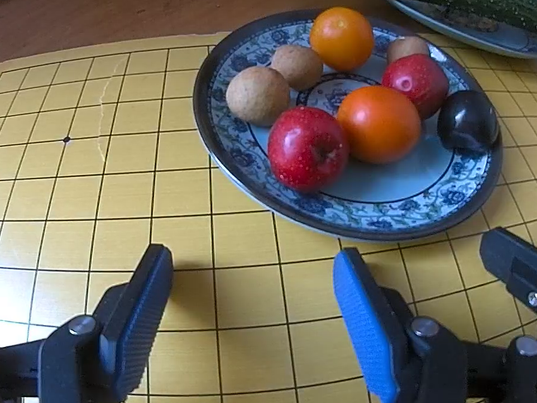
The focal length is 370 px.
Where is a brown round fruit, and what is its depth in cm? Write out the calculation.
Pixel: (257, 95)
Opposite edges: (237, 117), (279, 73)
Size in the image = √((279 − 237)² + (117 − 73)²) = 61 px
Physical size ≈ 2.5 cm
Distance from the camera = focal length × physical size / size in the image = 370 × 2.5 / 61 = 15.2 cm
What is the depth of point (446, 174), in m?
0.145
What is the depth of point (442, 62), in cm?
18.4
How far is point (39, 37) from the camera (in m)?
0.235
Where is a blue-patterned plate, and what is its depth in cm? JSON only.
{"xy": [413, 198], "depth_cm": 13.8}
